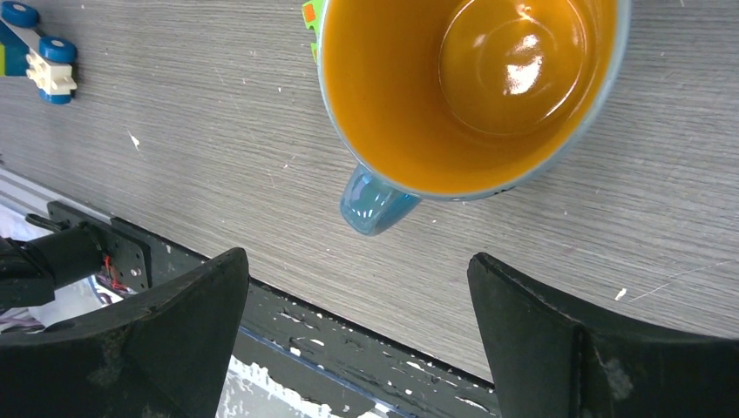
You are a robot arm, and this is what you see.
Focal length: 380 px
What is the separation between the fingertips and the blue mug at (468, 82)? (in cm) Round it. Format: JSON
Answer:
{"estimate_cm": 12}
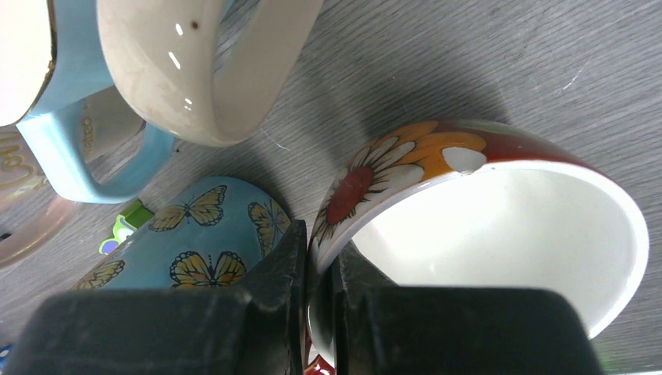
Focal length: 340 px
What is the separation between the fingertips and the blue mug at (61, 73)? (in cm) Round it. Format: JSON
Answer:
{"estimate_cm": 10}
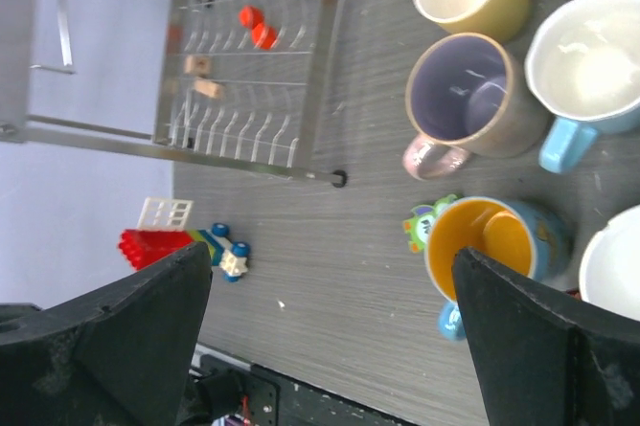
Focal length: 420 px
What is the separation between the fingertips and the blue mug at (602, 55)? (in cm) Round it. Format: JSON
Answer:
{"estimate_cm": 26}
